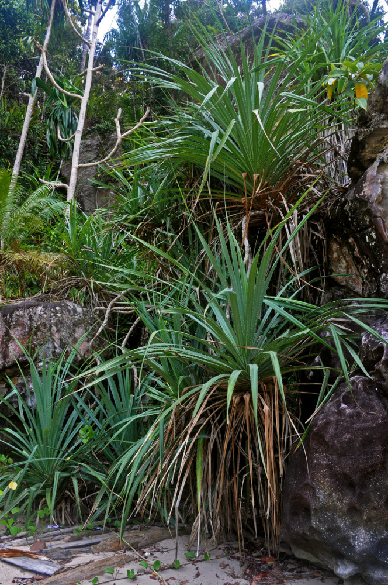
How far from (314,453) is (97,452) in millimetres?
1359

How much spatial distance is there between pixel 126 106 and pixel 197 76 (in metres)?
8.21

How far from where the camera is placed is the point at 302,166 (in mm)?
2330

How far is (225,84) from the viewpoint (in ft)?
9.57

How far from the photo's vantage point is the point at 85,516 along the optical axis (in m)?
2.54

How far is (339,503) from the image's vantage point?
1697 mm

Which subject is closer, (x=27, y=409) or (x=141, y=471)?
(x=141, y=471)

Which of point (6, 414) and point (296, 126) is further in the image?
point (6, 414)

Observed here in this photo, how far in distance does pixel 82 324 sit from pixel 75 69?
11276 millimetres

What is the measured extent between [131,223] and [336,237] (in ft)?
4.96

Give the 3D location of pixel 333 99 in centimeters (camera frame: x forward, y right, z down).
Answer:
(290, 96, -132)

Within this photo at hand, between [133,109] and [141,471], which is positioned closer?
[141,471]

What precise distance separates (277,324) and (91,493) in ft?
5.20

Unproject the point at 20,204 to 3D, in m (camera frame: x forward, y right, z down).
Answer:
(5.40, -2.22, -1.13)

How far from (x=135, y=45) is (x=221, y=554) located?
1223cm

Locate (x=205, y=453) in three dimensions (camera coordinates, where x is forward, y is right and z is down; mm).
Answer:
(2037, 55, 775)

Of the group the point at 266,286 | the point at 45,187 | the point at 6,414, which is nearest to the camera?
the point at 266,286

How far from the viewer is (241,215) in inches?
99.8

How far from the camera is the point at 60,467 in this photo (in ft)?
8.03

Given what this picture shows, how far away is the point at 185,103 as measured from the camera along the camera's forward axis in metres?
2.87

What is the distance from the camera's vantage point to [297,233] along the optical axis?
7.70 ft

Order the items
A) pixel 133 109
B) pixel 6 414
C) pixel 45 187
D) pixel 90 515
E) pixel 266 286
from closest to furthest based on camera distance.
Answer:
1. pixel 266 286
2. pixel 90 515
3. pixel 6 414
4. pixel 45 187
5. pixel 133 109

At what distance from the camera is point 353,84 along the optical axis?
7.33 ft
